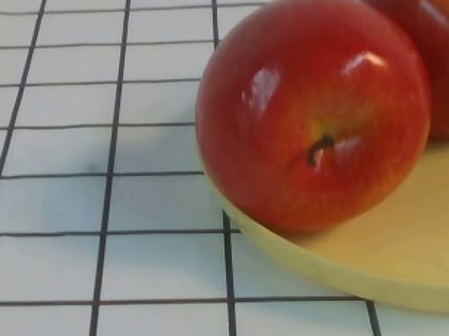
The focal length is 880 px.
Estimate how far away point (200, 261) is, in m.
0.333
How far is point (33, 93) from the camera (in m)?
0.434
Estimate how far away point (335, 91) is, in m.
0.287
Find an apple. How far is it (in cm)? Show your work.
Pixel: (313, 101)
Opposite edges: (226, 196), (397, 25)
Size in the image = √((397 − 226)² + (196 − 25)²) = 242 px
Physical size ≈ 8.1 cm
Distance from the camera = focal length × physical size ÷ size in the image = 880 × 8.1 ÷ 242 = 29.5 cm
